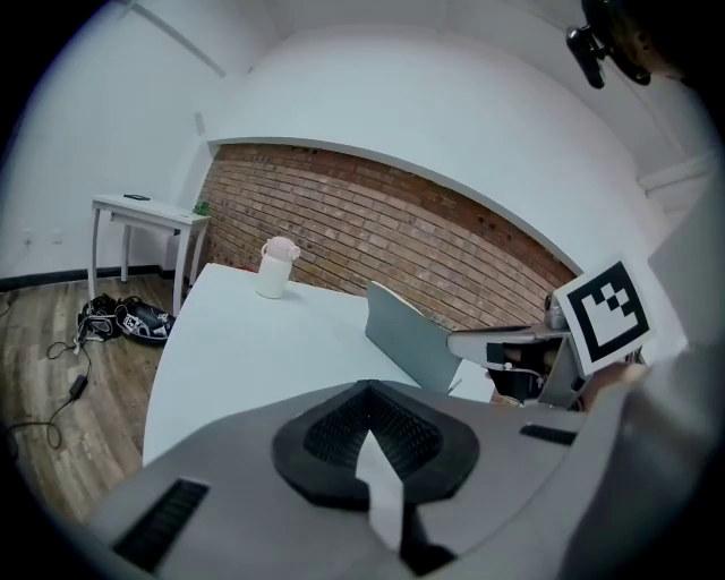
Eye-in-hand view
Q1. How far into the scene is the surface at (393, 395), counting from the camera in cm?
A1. approx. 8.9 cm

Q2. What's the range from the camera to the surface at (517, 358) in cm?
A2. approx. 11.1 cm

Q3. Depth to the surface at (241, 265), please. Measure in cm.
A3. approx. 108.8 cm

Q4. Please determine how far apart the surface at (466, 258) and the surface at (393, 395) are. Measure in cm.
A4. approx. 91.8 cm

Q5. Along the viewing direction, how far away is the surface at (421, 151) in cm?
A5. approx. 66.8 cm

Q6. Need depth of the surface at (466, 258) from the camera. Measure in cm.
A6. approx. 81.1 cm

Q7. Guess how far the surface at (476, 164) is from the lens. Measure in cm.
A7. approx. 62.5 cm

